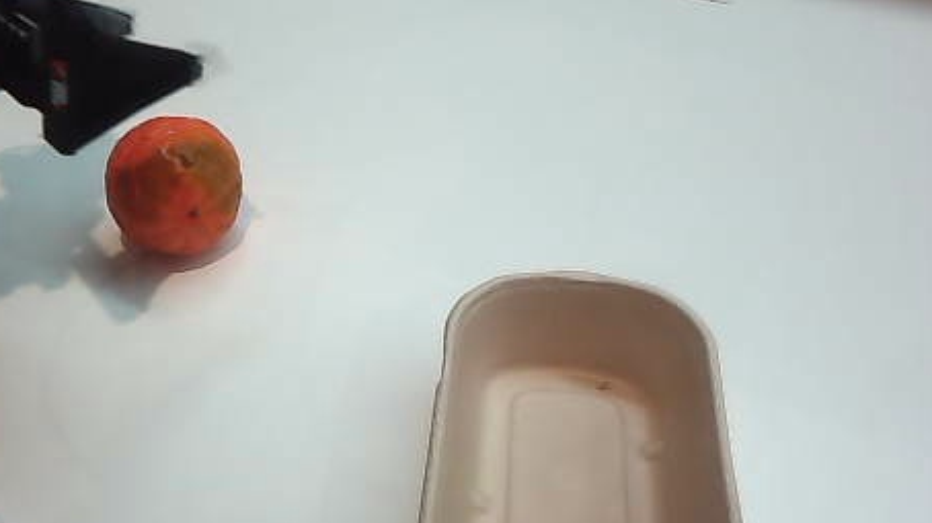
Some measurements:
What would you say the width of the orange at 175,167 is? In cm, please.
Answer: ~7.1 centimeters
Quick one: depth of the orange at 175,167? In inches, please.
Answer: ~19.0 inches
